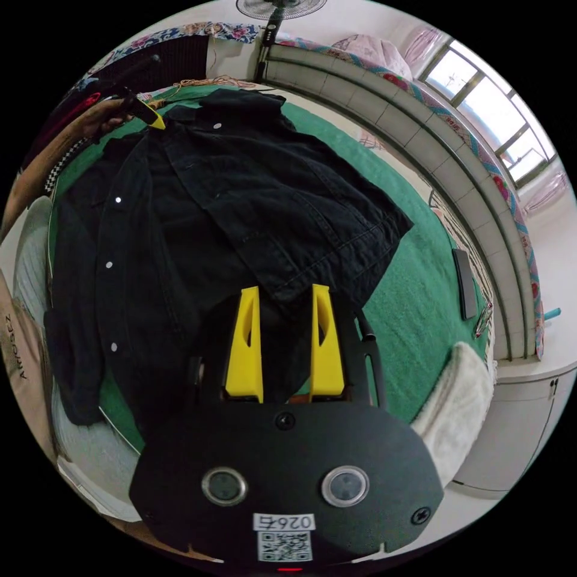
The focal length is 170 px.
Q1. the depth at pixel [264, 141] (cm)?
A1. ~20.4 centimeters.

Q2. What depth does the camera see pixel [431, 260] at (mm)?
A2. ~240 millimeters.

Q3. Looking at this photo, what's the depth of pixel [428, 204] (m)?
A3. ~0.314 meters.

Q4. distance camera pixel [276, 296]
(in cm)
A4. ~15.6 centimeters.

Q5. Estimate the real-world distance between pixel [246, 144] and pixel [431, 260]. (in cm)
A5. ~36.6 centimeters.

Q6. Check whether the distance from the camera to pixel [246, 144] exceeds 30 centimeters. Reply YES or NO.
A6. NO.

